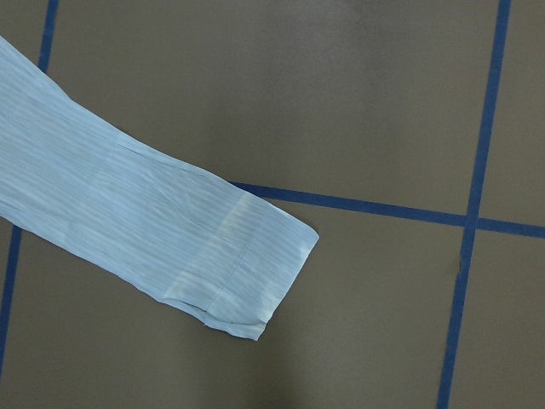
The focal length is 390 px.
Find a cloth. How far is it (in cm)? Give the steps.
Location: (218, 255)
Edges: (85, 259), (153, 149)
Span in pixels = sqrt((153 - 85)^2 + (259 - 149)^2) = 129 px
Real span ≈ 11.7 cm
Depth = focal length * real span / span in pixels = 390 * 11.7 / 129 = 35.4 cm
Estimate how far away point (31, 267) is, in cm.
36.0
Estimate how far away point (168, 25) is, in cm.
35.2
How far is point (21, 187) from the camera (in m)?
0.358
